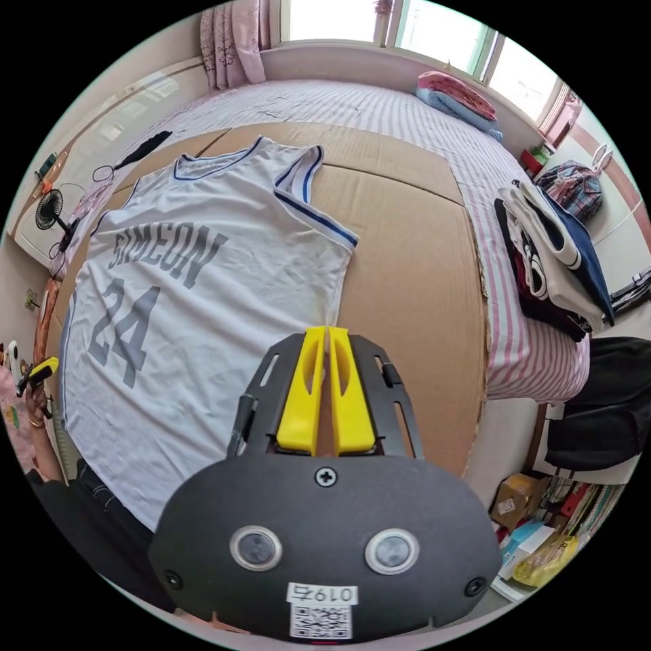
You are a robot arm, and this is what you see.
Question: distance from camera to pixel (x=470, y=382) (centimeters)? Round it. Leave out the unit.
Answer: 19

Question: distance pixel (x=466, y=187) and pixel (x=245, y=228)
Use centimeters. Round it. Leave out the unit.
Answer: 51

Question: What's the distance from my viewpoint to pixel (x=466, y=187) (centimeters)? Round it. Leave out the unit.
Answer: 31

